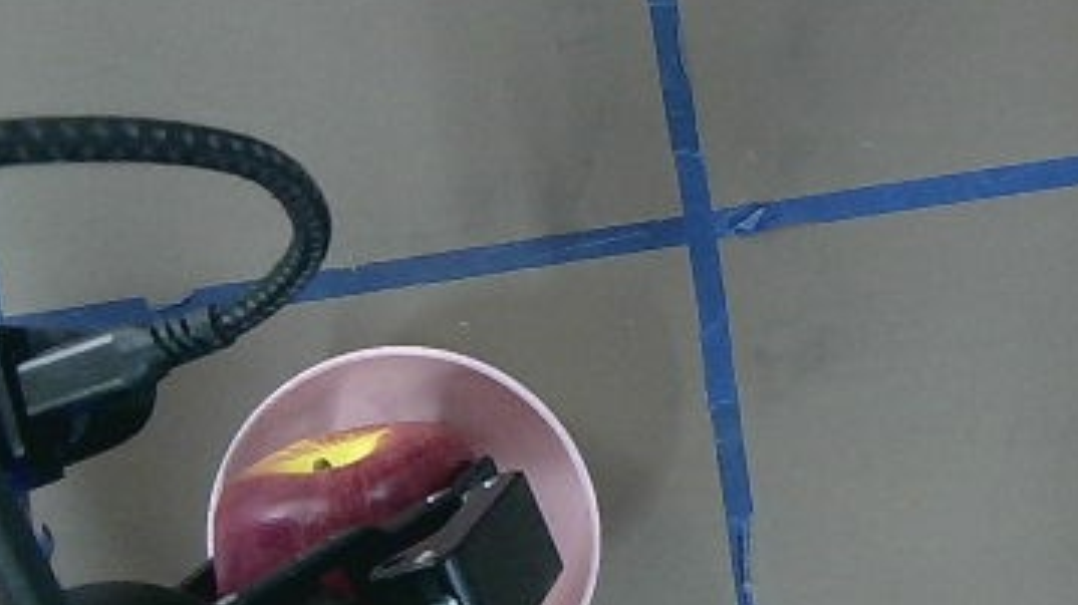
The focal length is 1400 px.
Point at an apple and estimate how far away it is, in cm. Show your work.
Location: (353, 489)
Edges: (215, 541), (451, 428)
Size in the image = sqrt((451 - 215)^2 + (541 - 428)^2) = 262 px
True size: about 7.8 cm
Depth = focal length * true size / size in the image = 1400 * 7.8 / 262 = 41.7 cm
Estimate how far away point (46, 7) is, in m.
0.46
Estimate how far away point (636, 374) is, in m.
0.47
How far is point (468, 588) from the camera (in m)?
0.29
